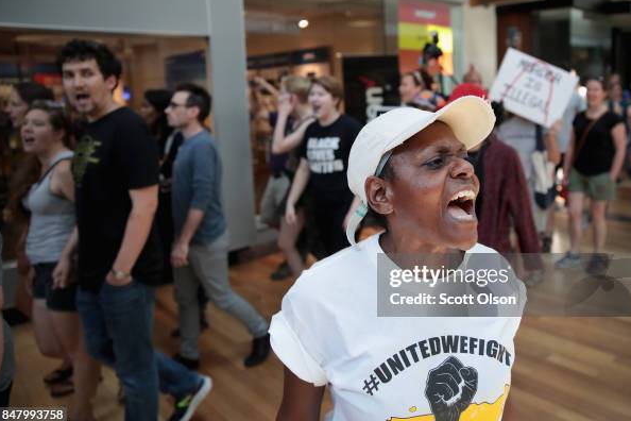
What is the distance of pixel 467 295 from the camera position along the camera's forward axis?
1.10 metres

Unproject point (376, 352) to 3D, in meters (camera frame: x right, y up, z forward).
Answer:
(0.12, -0.27, 1.06)

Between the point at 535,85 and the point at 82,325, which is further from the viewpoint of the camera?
the point at 535,85

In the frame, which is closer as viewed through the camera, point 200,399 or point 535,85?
point 200,399

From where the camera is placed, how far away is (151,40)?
19.4 ft

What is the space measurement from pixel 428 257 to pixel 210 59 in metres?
4.54

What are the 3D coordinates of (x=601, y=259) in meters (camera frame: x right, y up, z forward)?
(0.53, -0.09, 1.02)

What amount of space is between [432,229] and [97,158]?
5.09 feet

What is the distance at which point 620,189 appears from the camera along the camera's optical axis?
29.8 ft

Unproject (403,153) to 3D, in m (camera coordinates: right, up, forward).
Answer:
(0.17, 0.11, 1.08)

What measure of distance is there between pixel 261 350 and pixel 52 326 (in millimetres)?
1309

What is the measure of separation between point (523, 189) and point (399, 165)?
2219mm

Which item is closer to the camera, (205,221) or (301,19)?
(205,221)

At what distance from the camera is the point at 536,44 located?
1040 centimetres

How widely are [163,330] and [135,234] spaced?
7.30 feet

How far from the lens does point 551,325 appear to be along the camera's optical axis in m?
3.85

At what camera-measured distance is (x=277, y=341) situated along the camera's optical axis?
1100mm

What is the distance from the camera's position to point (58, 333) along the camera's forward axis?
264cm

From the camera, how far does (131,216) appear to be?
2.18 metres

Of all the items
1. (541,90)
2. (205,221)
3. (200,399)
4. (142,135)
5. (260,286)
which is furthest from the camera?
(260,286)

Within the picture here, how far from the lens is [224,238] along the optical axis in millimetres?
3462

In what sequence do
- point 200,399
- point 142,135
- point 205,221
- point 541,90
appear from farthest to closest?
point 541,90 → point 205,221 → point 200,399 → point 142,135

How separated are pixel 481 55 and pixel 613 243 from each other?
181 inches
